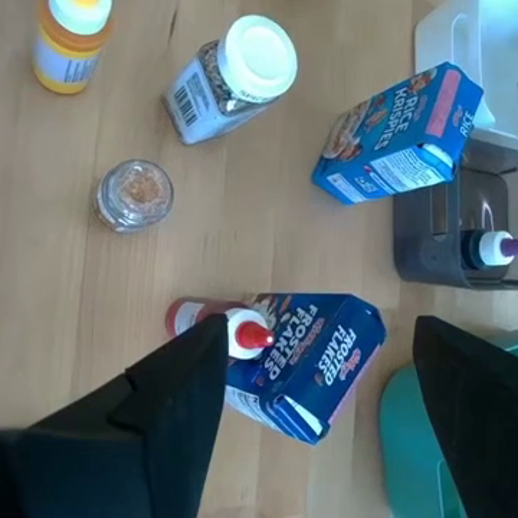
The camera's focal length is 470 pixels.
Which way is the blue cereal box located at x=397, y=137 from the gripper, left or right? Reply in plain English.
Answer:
With the gripper as reference, the blue cereal box located at x=397, y=137 sits to the right.
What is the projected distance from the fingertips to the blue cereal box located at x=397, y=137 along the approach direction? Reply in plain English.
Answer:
The approach depth from the fingertips to the blue cereal box located at x=397, y=137 is about 23.3 centimetres.
